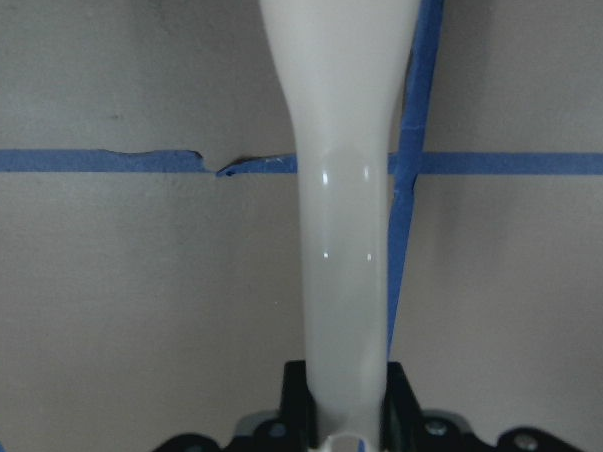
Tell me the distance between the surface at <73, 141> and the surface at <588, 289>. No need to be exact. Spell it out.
Ten inches
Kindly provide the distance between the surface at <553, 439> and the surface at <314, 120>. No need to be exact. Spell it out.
Four inches
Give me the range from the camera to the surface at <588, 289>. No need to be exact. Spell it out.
Nine inches
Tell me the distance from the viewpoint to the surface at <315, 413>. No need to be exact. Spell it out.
Five inches
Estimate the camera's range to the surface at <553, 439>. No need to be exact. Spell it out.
Four inches
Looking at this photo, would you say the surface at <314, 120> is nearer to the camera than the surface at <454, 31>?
Yes
